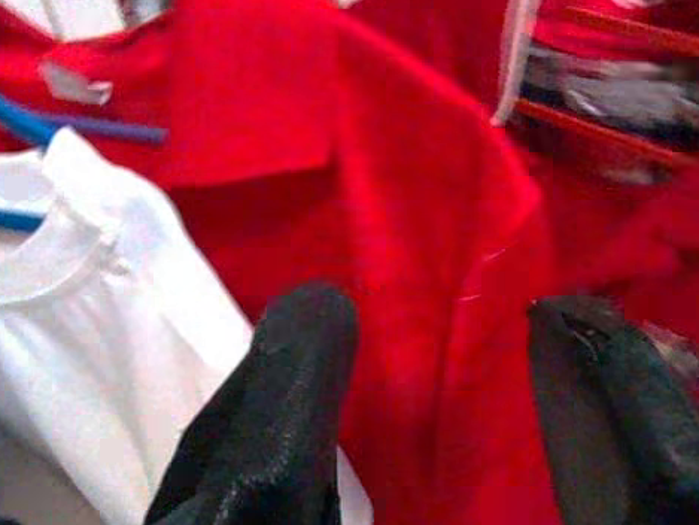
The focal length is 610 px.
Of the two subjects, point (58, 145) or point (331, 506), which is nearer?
point (331, 506)

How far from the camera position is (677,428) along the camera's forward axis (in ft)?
0.198

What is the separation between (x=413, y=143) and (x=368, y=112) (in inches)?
0.77

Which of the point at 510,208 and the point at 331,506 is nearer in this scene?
the point at 331,506

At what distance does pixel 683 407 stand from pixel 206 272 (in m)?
0.175

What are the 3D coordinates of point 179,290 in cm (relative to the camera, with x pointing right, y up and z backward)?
(-5.9, -1.0, -21.9)

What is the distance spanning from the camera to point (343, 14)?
204 millimetres

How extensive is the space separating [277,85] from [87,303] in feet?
0.360

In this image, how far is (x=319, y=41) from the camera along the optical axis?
20.6cm

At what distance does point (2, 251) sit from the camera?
24.7cm

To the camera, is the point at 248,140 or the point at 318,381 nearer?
the point at 318,381

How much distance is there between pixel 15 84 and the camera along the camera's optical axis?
11.12 inches

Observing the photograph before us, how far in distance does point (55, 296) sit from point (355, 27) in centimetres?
15.0

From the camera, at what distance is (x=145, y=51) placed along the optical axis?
0.863 ft

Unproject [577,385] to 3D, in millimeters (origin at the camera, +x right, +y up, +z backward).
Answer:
(29, -16, -75)

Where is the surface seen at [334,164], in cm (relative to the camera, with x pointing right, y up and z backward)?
(-0.5, 3.6, -22.8)

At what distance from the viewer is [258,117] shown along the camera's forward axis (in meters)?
0.216

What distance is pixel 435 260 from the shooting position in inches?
9.54

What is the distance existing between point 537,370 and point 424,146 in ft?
0.451

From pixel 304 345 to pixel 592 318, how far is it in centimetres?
3.9

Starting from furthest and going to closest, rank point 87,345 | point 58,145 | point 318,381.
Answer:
point 87,345
point 58,145
point 318,381

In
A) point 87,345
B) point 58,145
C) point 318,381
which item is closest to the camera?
point 318,381

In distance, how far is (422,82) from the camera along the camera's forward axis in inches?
8.05
